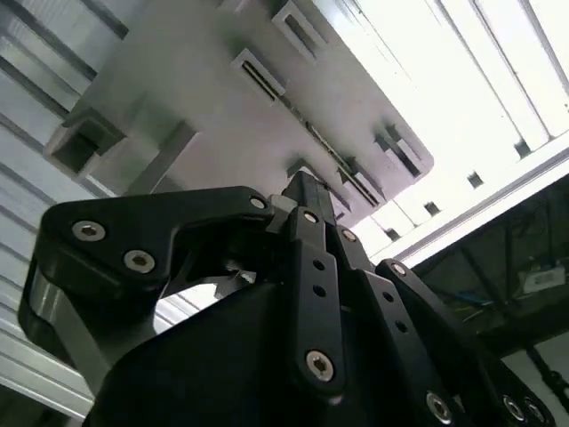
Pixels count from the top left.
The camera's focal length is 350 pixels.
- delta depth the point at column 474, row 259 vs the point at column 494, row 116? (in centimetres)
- Roughly 101.9 cm.
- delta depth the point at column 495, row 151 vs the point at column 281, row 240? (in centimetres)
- Roughly 15.6 cm.
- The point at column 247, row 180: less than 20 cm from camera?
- No.
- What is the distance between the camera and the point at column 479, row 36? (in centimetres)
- Roughly 22.9 cm.
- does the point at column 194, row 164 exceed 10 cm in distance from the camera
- Yes.
